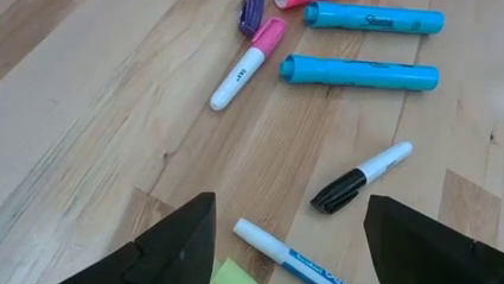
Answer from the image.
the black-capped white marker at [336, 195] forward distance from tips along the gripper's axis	101 millimetres.
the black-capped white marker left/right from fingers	Right 34 millimetres.
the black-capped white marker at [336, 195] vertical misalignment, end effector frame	Down 47 millimetres.
